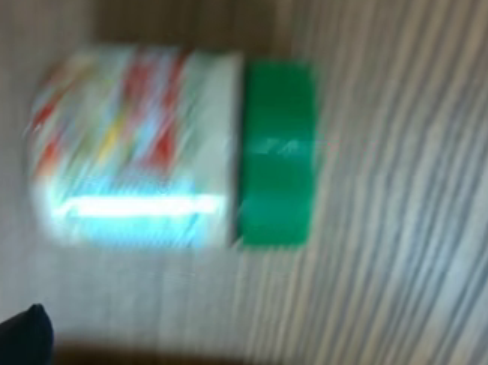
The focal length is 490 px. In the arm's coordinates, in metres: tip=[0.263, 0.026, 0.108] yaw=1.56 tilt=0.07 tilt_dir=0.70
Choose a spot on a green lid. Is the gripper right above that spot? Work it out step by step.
Green lid: pixel (280, 84)
Where the gripper would land: (278, 178)
Gap right in the picture ≈ 0.001 m
Gap up in the picture ≈ 0.021 m
Picture right, in the arm's axes = (cos(yaw), sin(yaw)) = (cos(1.56), sin(1.56)) = (0.011, 1.000)
Picture up, in the arm's axes = (-sin(yaw), cos(yaw)) = (-1.000, 0.011)
Move = gap right × picture right + gap up × picture up = 0.001 × (0.011, 1.000) + 0.021 × (-1.000, 0.011) = (-0.021, 0.001) m
Goal = tip + move = (0.263, 0.026) + (-0.021, 0.001) = (0.242, 0.027) m
Length of the move = √((-0.021)² + 0.001²) = 0.021 m
Lined up (within 0.02 m)? 0.021 ≥ 0.02, so no
